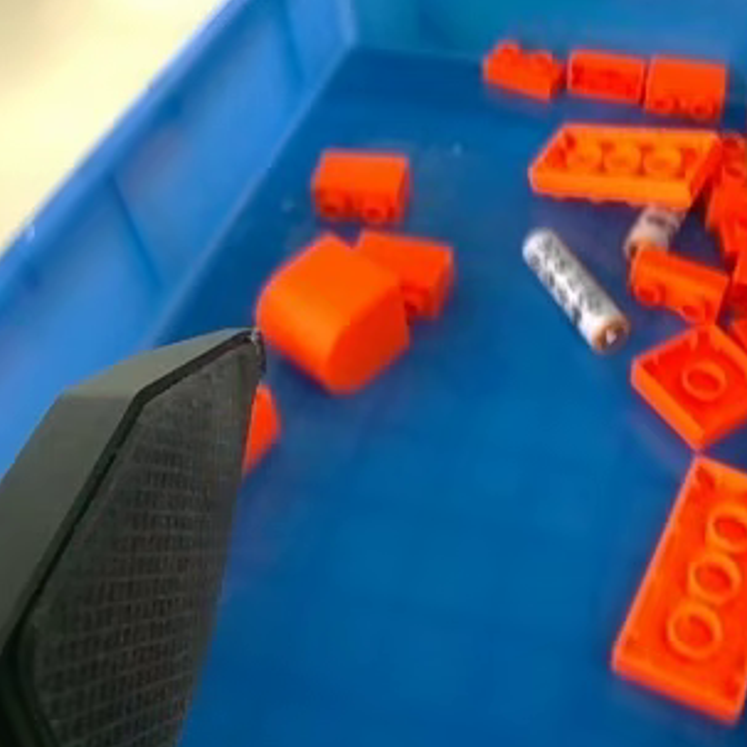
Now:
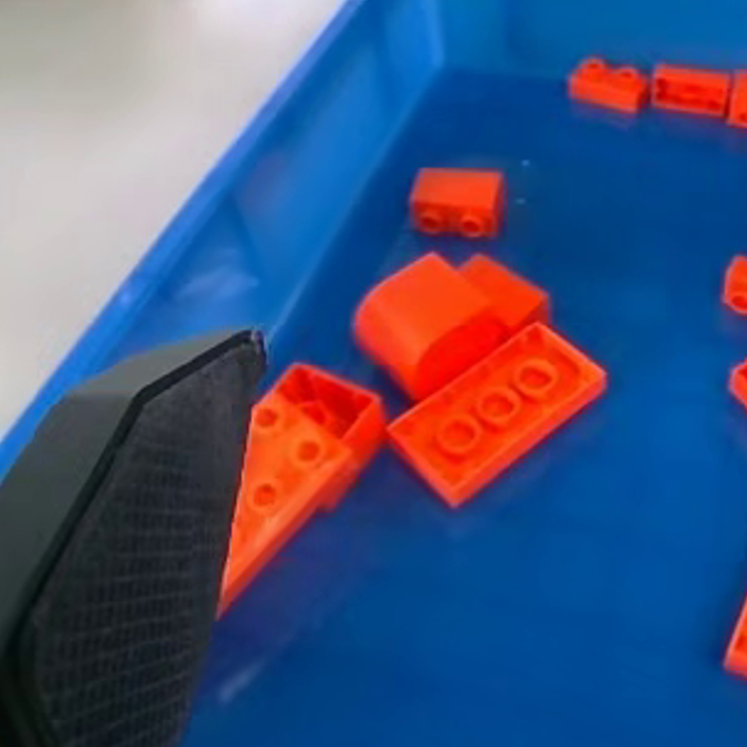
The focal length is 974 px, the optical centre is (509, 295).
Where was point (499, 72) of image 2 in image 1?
[412, 54]
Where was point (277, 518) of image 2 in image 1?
hidden
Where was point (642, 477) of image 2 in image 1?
[538, 473]
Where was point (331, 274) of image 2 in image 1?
[226, 261]
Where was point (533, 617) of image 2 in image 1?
[419, 619]
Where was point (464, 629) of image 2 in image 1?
[347, 633]
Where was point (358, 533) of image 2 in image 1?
[241, 532]
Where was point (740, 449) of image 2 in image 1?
[640, 445]
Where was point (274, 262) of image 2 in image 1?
[163, 246]
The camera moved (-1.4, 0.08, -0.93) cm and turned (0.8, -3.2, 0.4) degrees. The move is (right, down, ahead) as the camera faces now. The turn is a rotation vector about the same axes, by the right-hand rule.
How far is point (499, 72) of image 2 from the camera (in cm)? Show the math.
Same point in image 1: (412, 54)
Lens distortion: small
Corrected for the turn = (412, 54) rotated by (-0.8, 3.2, -0.4) degrees = (465, 70)
Disparity in x = 465 - 499 = -34 px
Pixels from centre = 465 - 509 = -44 px
Depth = (focal length * move right - pixels from centre * move ahead) / disparity = (974 * (-1.4) - (-44) * (-0.93)) / (-34) = (-1363.6 - 40.92) / (-34) = -1404.52 / (-34) = 41.3 cm
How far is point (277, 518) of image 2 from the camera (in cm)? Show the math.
Same point in image 1: hidden, so can't triangulate
Depth ≈ 24.6 cm
